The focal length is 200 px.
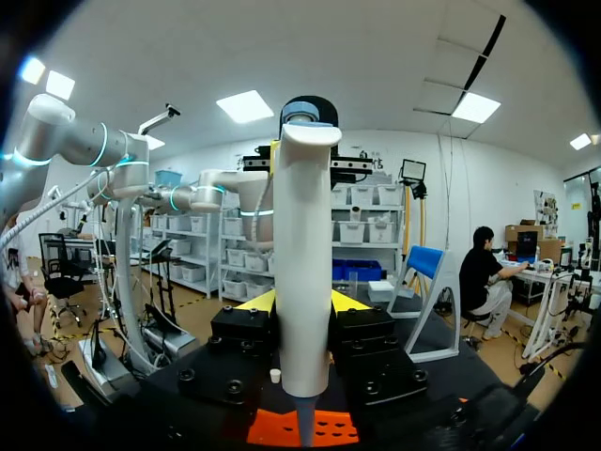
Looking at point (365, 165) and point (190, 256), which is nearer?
point (365, 165)

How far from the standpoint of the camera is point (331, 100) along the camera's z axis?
2.090m

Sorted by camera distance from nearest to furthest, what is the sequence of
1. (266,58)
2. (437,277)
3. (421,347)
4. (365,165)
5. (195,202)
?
(365,165) < (437,277) < (421,347) < (195,202) < (266,58)

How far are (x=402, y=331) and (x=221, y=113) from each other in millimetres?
3037

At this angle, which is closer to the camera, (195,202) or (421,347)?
(421,347)

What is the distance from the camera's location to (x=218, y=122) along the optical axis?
2.608 meters

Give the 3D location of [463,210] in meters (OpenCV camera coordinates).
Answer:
(2.371, -0.126, 2.257)

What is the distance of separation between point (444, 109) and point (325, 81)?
1.590 meters

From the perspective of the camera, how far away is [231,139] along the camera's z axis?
323.6 cm

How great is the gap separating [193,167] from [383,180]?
3507mm

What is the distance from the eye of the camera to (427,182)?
2.436m

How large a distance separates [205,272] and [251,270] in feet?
4.154

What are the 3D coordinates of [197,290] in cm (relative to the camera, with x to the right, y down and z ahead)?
(-173.4, 115.8, 273.5)

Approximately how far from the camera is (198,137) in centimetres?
305.0

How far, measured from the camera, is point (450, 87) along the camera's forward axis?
1365mm

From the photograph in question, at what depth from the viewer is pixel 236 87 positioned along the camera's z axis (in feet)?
6.026

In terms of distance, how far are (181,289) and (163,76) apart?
10.036ft

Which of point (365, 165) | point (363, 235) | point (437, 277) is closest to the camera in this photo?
point (365, 165)

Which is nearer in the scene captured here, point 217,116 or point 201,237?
point 217,116

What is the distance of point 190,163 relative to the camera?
3.530 meters

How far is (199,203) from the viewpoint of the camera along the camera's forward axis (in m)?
0.751

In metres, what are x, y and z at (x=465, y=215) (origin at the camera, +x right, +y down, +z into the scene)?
(2.401, -0.056, 2.242)

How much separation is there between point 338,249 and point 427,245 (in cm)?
129.1
